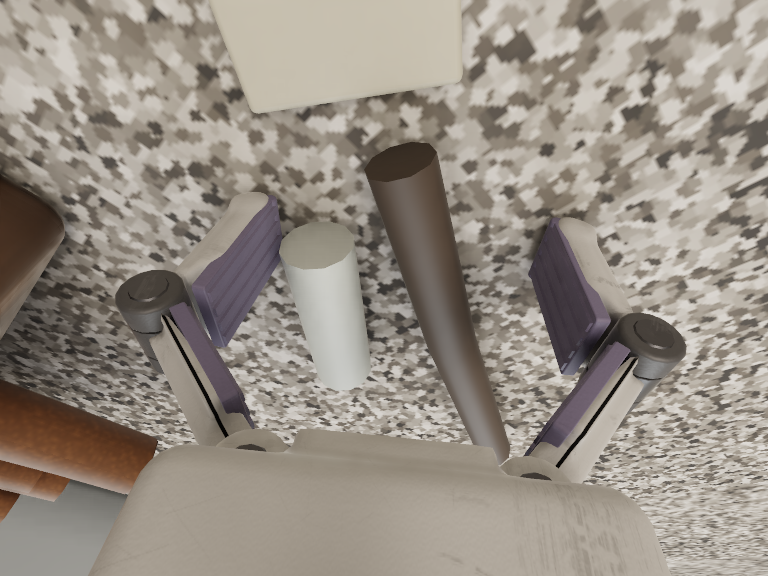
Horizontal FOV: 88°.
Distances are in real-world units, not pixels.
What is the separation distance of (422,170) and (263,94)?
0.146 feet

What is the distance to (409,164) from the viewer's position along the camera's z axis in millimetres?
104

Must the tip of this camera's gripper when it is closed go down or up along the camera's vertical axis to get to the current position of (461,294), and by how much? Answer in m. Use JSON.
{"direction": "down", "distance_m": 0.019}

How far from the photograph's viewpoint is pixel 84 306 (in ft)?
0.571

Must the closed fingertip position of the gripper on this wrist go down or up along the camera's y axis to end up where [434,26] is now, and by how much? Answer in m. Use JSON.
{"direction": "up", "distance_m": 0.041}

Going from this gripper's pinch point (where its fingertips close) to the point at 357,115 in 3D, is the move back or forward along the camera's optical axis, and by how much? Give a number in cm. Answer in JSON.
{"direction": "back", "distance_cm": 2.6}

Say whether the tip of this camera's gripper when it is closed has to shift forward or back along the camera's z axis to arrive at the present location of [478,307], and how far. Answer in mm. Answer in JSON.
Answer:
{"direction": "forward", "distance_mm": 27}

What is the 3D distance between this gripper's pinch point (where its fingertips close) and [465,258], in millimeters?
25

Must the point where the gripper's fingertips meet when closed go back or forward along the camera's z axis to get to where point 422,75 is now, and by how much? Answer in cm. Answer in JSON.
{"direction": "back", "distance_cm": 3.9}

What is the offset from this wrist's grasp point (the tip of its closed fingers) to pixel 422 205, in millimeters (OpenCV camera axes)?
(3, -5, -30)

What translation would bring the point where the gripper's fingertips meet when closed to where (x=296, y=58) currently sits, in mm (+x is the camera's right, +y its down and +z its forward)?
(-28, -37, -40)

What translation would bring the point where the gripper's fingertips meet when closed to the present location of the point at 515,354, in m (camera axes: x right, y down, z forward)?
(0.054, 0.048, 0.049)

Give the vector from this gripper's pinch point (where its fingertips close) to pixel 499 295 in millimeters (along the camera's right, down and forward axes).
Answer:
(38, 20, 22)

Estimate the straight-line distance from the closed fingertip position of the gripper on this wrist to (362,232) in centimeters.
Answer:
1.5

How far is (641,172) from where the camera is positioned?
11.7 centimetres

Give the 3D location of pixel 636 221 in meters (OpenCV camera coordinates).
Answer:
(0.081, -0.021, 0.129)

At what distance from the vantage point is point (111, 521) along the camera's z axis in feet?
1.143

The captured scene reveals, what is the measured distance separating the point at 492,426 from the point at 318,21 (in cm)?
18.1

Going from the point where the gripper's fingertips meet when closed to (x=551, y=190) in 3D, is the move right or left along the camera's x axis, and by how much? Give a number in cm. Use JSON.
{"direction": "right", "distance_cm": 4.4}
